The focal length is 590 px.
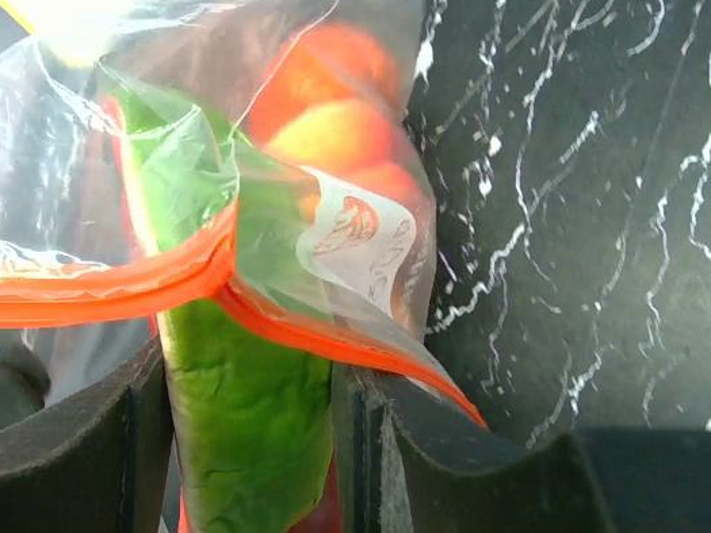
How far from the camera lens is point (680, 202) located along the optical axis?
0.272 meters

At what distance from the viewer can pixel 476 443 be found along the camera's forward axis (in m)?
0.079

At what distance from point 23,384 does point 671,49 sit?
0.297m

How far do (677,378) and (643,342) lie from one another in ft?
0.062

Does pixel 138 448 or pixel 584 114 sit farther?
pixel 584 114

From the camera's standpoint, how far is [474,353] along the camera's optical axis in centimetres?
30.0

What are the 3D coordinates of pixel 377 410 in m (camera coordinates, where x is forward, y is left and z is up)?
(0.096, -0.003, -0.023)

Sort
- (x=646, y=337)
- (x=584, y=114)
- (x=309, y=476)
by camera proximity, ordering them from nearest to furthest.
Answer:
(x=309, y=476)
(x=646, y=337)
(x=584, y=114)

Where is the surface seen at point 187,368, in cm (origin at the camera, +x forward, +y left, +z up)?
(11.9, 3.5, -2.1)

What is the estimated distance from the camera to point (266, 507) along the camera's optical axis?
0.453ft

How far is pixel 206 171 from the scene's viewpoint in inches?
5.22

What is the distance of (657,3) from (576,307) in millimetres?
146

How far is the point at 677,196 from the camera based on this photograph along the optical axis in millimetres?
273

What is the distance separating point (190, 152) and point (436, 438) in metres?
0.088

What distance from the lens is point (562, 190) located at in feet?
0.967

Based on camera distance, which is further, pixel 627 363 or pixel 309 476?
pixel 627 363

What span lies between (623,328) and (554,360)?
33 millimetres

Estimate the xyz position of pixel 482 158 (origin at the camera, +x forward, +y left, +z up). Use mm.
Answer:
(315, -65, 56)

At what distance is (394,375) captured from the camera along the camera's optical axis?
11.3 centimetres

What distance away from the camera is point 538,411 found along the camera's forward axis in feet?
0.928

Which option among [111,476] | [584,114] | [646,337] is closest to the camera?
[111,476]

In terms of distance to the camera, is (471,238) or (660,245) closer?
(660,245)

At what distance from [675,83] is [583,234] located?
0.253 ft
